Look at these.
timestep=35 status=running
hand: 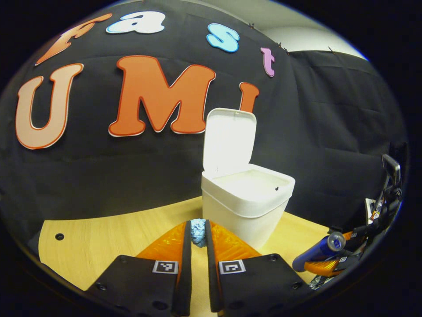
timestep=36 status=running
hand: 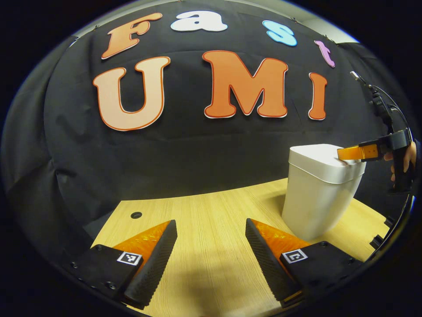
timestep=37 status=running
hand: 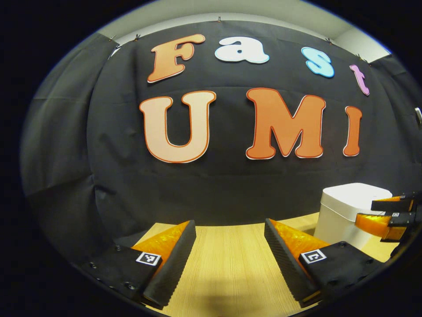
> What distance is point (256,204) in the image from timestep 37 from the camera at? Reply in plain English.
54.0 cm or so.
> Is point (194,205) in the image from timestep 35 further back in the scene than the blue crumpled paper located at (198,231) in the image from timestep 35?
Yes
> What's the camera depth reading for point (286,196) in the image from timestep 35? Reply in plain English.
29.1 cm from the camera.
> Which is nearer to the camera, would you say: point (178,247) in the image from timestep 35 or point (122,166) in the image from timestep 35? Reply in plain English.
Point (178,247) in the image from timestep 35 sits closer.
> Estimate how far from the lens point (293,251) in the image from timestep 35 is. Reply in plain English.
Roughly 35.1 cm from the viewpoint.
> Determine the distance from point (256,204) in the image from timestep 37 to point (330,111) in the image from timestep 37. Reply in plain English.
About 58.7 cm.
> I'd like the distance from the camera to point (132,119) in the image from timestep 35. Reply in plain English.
Roughly 35.3 cm from the viewpoint.
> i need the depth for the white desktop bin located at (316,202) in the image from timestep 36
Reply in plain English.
Roughly 27.2 cm from the viewpoint.
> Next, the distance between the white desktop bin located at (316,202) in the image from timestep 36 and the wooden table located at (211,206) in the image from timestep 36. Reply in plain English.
40.3 cm or so.
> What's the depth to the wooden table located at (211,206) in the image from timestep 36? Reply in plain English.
Roughly 55.0 cm.
